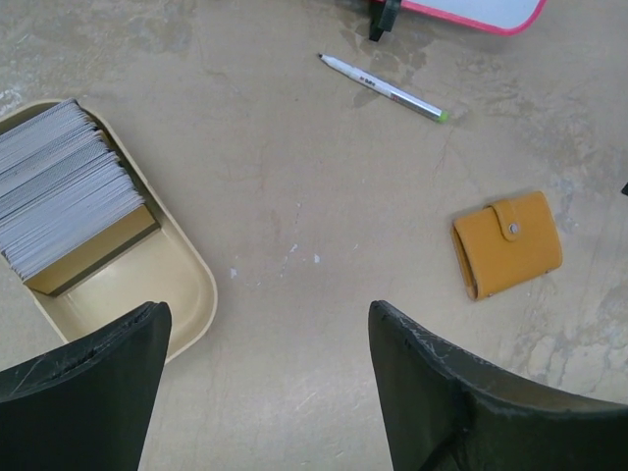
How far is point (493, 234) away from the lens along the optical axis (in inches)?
15.70

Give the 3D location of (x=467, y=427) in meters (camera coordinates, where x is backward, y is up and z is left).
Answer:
(-0.071, -0.032, -0.025)

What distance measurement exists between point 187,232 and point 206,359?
10.1 centimetres

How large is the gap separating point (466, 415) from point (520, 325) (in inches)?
15.55

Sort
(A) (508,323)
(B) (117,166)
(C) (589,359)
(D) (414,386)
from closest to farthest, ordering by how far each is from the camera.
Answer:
(D) (414,386), (B) (117,166), (A) (508,323), (C) (589,359)

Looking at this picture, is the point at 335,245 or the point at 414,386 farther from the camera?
the point at 335,245

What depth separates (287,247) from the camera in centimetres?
35.0

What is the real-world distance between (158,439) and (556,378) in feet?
1.247

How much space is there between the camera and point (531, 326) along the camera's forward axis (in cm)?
42.4

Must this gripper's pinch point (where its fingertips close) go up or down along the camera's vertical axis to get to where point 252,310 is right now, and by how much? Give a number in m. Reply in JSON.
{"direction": "down", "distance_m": 0.034}

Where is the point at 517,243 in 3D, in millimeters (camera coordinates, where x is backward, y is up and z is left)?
(-405, -8, -190)

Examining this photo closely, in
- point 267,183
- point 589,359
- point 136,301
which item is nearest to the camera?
point 136,301

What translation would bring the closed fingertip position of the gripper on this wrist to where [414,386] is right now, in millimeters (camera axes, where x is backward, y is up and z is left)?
(49, -8, -39)

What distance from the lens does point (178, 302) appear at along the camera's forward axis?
31.9 centimetres

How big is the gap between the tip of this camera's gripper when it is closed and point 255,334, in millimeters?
200

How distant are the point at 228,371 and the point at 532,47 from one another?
1.431 feet

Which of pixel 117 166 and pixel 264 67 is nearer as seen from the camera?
pixel 117 166

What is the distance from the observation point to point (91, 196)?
0.253 metres

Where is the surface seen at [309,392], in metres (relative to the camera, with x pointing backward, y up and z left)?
(-0.348, -0.130, 0.004)

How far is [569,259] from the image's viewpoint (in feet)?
1.459

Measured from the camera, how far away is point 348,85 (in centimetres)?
37.7

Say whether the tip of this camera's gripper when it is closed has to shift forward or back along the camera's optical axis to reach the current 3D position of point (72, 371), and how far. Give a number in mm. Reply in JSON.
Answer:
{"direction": "back", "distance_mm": 68}

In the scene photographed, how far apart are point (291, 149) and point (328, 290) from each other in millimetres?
123

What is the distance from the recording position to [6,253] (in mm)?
236

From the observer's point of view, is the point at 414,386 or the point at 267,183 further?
the point at 267,183

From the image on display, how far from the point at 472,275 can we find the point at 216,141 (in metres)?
0.258

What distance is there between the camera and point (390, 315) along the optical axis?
0.126 meters
